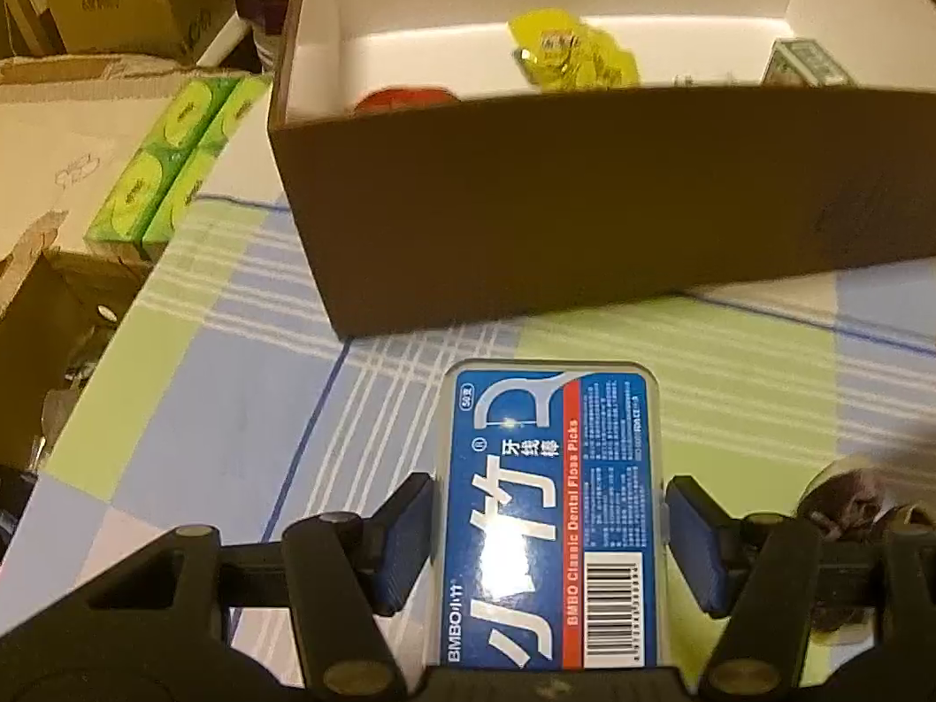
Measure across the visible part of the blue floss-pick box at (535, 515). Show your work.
Physical span ≈ 5.0 cm
Endpoints: (435, 515), (659, 515)
Span in pixels = 659 - 435 = 224 px
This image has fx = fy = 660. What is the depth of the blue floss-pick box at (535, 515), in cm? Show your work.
Distance from the camera = focal length × physical span / span in pixels = 660 × 5.0 / 224 = 14.7 cm
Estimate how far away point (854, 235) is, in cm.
29.7
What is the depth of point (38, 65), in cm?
84.4
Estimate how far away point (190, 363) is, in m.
0.267
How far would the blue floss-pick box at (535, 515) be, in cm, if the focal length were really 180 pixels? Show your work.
Distance from the camera = focal length × physical span / span in pixels = 180 × 5.0 / 224 = 4.0 cm
